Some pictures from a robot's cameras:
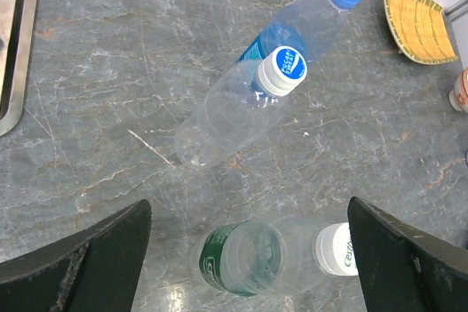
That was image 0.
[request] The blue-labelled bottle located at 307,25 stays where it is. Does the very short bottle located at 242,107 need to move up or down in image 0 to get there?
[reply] Up
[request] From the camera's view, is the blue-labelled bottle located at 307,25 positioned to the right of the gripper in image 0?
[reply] Yes
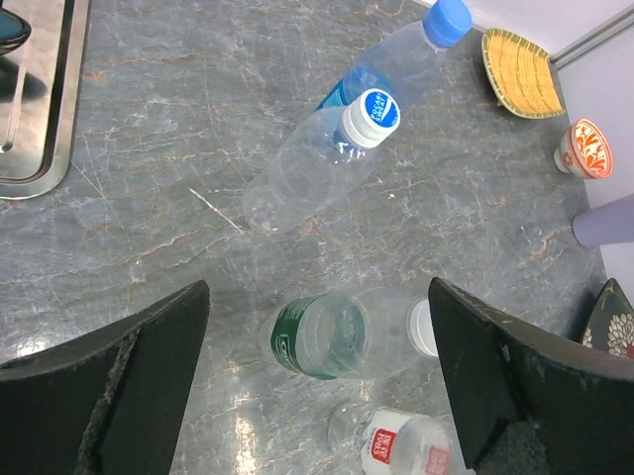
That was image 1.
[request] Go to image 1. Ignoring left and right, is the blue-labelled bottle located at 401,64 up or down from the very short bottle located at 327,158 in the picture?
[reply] Up
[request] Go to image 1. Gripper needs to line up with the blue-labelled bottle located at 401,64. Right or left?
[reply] Right
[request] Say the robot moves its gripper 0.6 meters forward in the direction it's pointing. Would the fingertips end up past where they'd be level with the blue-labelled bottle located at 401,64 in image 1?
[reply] Yes
